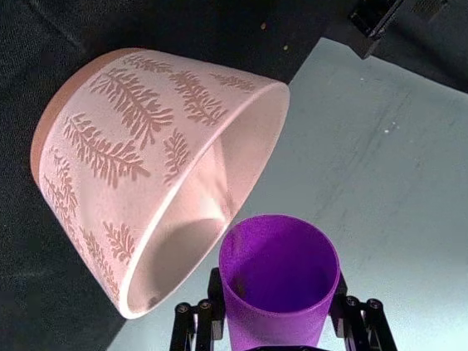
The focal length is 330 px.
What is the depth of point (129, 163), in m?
0.118
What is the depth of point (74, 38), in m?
0.139
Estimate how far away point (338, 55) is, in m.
0.834
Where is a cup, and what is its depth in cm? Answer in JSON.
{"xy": [154, 142], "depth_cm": 11.8}
